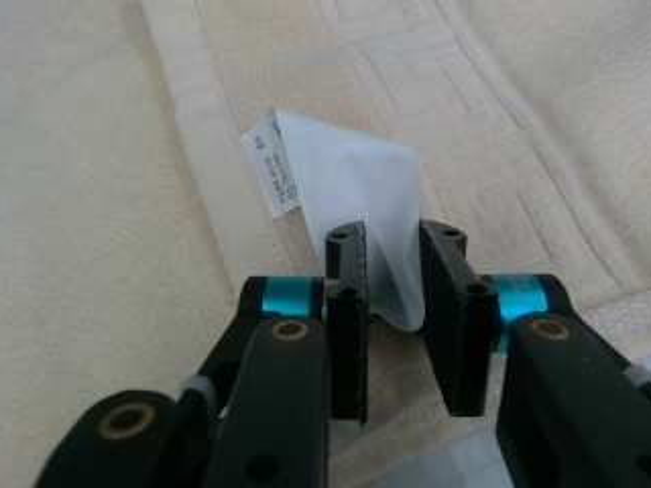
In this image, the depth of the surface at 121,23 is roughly 23 centimeters.
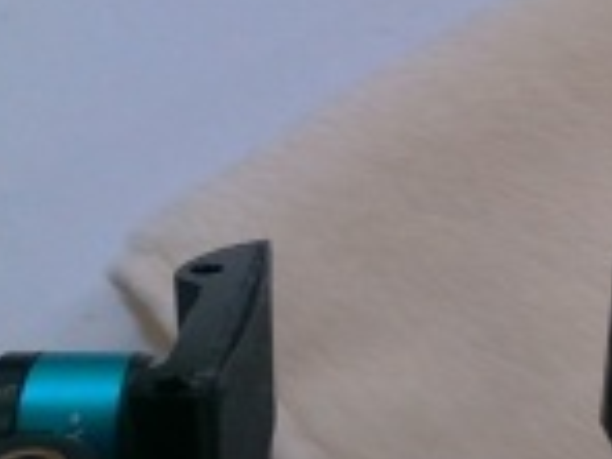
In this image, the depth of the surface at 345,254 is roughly 17 centimeters.
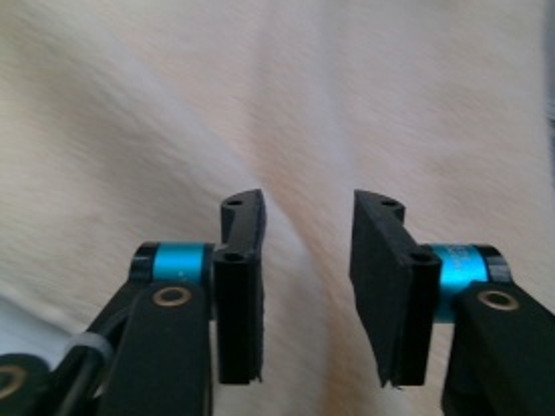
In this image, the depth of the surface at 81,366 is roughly 6 centimeters.
